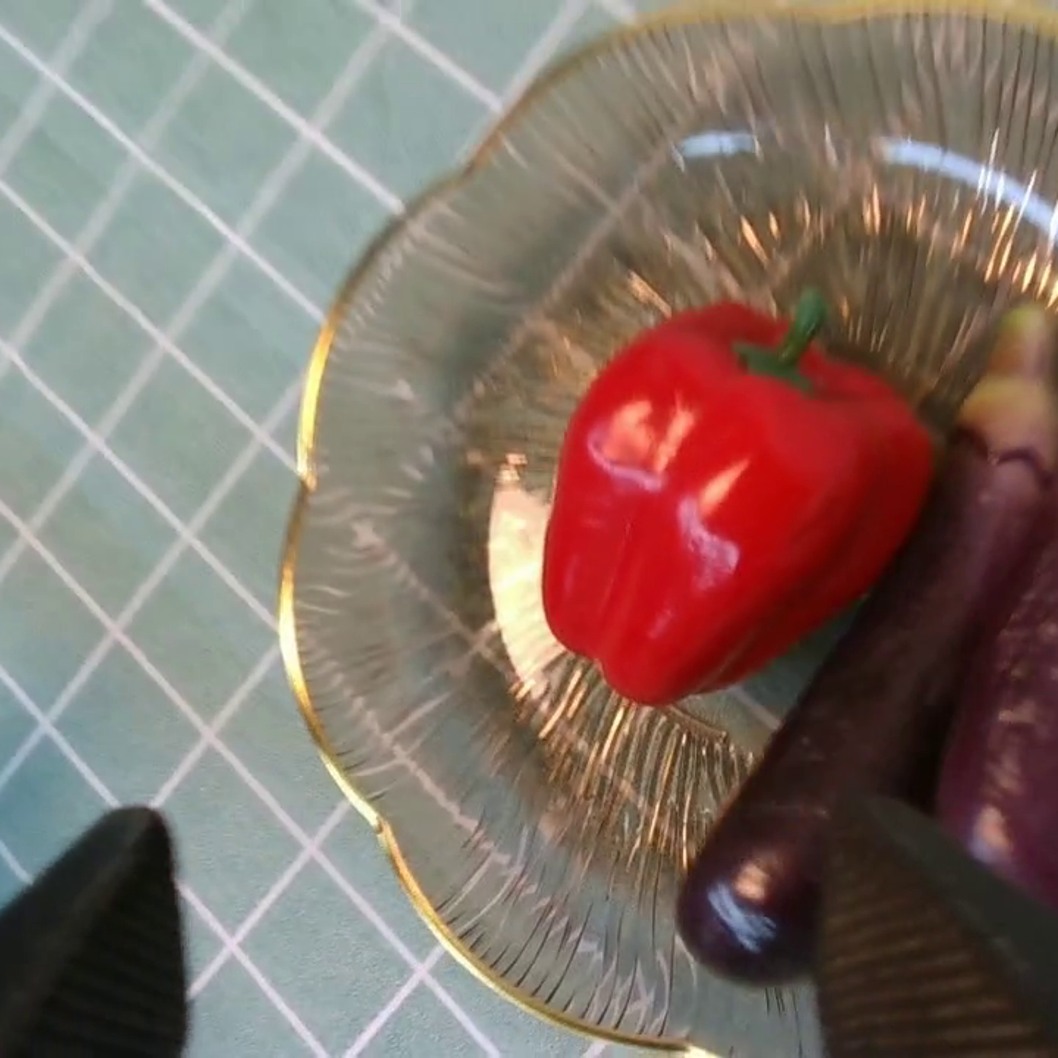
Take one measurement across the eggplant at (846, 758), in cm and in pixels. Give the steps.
True span ≈ 13.9 cm
Edges: (723, 974), (1054, 395)
Apparent span = √((1054 - 723)² + (974 - 395)²) = 667 px
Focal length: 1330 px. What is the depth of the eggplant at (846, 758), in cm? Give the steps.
Distance = focal length · true span / apparent span = 1330 · 13.9 / 667 = 27.7 cm
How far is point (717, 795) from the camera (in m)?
0.323
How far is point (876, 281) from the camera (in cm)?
31.8
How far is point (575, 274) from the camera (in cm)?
35.3
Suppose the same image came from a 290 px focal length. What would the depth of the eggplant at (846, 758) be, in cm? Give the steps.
Distance = focal length · true span / apparent span = 290 · 13.9 / 667 = 6.0 cm
